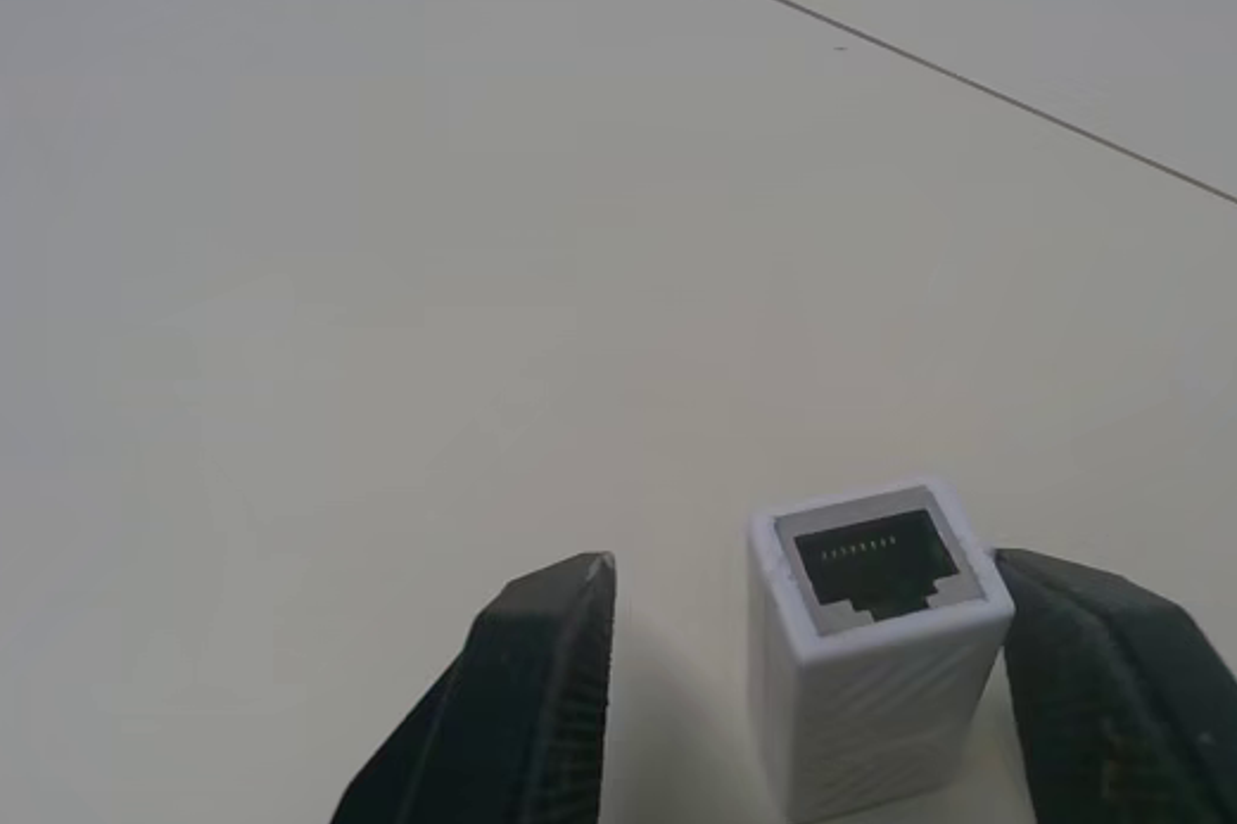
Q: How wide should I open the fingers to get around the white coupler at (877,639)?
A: Just about 2.6 centimetres.
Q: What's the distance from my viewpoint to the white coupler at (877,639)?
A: Looks like 7.9 centimetres.
